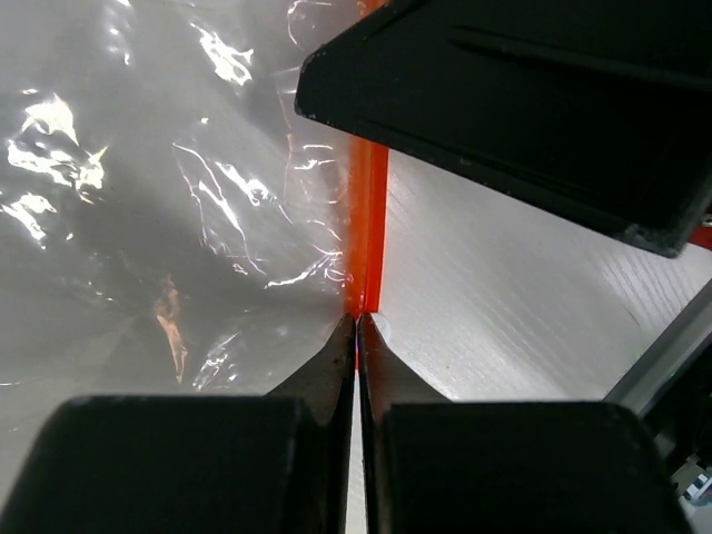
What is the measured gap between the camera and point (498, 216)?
6.45 inches

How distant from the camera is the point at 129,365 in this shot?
13.3 centimetres

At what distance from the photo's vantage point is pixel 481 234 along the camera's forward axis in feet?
0.536

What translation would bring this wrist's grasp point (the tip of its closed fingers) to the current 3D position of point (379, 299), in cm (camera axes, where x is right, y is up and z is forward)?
(1.1, 0.5, 0.6)

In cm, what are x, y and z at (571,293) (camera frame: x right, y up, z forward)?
(9.6, -1.3, 19.0)

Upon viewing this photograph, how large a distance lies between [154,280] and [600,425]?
0.123 meters

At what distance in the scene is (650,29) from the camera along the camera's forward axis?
0.068 metres

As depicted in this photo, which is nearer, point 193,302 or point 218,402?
point 218,402

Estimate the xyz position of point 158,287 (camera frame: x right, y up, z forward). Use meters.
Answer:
(-0.058, -0.007, 0.129)

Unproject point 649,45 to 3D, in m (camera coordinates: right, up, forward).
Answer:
(0.047, 0.035, 0.069)

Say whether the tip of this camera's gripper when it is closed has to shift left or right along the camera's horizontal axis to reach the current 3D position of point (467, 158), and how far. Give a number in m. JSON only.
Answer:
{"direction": "right", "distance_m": 0.025}

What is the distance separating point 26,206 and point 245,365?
0.076 m

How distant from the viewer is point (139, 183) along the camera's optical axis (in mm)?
119

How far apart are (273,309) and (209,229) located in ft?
0.109

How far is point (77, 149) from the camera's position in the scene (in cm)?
11.2

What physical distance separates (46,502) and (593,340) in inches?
8.79

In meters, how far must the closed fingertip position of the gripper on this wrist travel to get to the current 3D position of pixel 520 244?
0.075

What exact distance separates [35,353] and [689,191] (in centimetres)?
15.7

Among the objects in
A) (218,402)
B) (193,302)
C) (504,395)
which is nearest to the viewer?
(218,402)

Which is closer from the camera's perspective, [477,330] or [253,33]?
[253,33]

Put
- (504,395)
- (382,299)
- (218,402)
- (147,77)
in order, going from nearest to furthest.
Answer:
1. (218,402)
2. (147,77)
3. (382,299)
4. (504,395)

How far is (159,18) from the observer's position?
11.0 centimetres

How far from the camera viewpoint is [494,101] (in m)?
0.084

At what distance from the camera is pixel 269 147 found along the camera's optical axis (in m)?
0.128

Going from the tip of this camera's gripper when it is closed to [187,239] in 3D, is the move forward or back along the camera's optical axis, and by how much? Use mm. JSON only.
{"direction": "back", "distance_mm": 22}

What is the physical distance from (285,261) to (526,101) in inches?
3.38

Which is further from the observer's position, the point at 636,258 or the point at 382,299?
the point at 636,258
